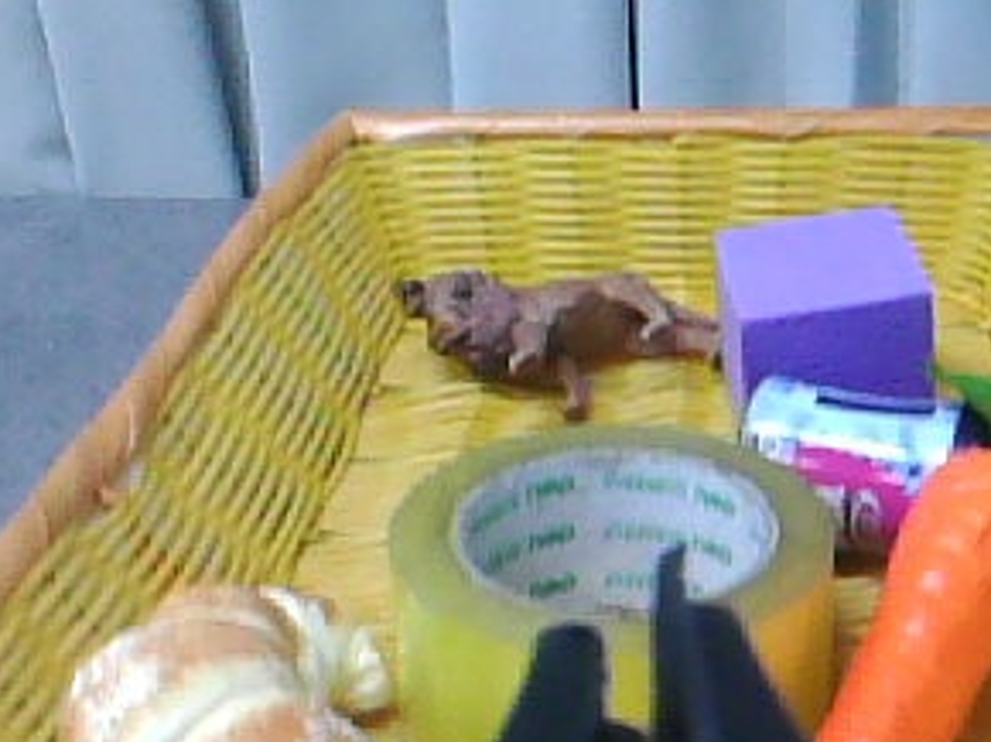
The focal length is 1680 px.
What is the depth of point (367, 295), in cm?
60.9
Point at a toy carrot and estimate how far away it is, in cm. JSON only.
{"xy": [989, 531], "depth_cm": 40.1}
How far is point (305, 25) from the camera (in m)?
0.79
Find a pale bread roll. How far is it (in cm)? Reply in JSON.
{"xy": [206, 733], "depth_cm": 34.8}
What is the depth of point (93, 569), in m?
0.43
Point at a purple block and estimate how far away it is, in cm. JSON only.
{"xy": [821, 292], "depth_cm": 51.0}
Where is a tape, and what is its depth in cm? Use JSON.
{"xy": [534, 531], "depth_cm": 45.1}
